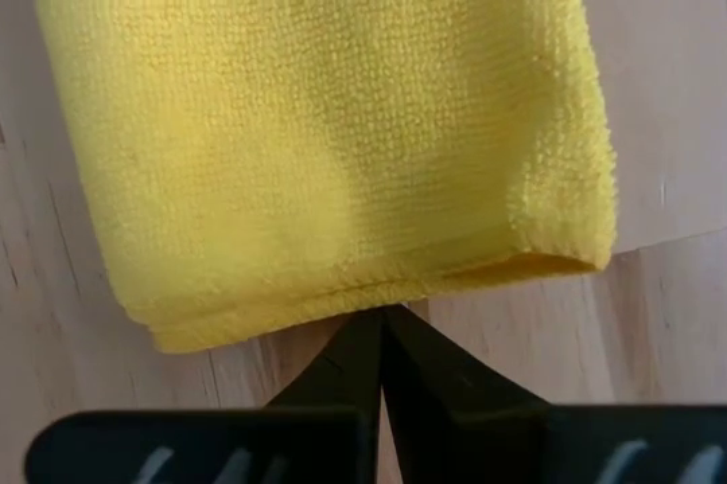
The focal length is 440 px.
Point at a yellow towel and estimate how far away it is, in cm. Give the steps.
Position in the image: (348, 159)
Opposite edges: (83, 182), (596, 79)
Span in the image = √((596 − 83)² + (182 − 79)²) = 523 px
Physical span ≈ 10.5 cm
Distance = focal length × physical span / span in the image = 440 × 10.5 / 523 = 8.8 cm
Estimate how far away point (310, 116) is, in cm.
9.4
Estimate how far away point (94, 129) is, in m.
0.090
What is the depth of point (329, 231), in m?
0.093
